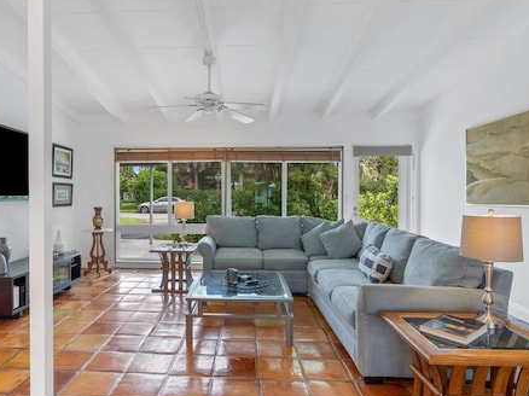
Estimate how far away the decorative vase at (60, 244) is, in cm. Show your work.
Edge pixels: (60, 230), (59, 255)
Real size ≈ 33.0 cm
Apparent size = √((60 − 59)² + (255 − 230)²) = 25 px
Focal length ≈ 370 px
Distance from the camera = focal length × real size / apparent size = 370 × 33.0 / 25 = 488.4 cm
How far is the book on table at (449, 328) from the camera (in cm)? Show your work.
Edge pixels: (419, 325), (485, 333)
Real size ≈ 35.0 cm
Apparent size = √((485 − 419)² + (333 − 325)²) = 66 px
Distance from the camera = focal length × real size / apparent size = 370 × 35.0 / 66 = 196.2 cm
